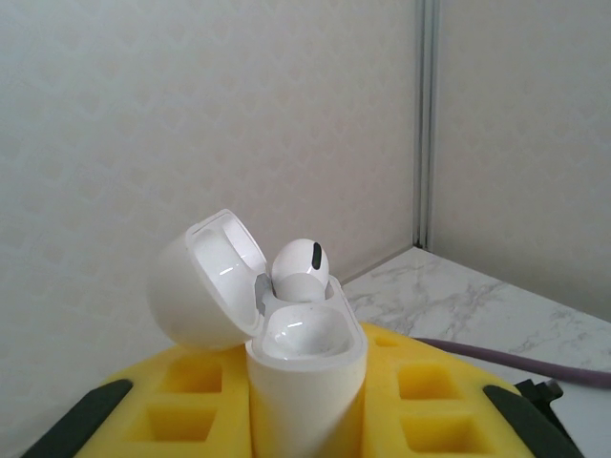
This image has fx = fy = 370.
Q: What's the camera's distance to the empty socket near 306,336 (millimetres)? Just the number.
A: 72
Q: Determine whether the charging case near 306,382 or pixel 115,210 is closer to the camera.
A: charging case near 306,382
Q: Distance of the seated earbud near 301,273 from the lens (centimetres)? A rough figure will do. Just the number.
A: 9
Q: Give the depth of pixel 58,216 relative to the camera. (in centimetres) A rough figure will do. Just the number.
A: 48
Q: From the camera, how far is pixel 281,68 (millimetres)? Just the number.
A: 604
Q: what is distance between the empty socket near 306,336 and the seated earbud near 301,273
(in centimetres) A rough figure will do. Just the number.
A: 2
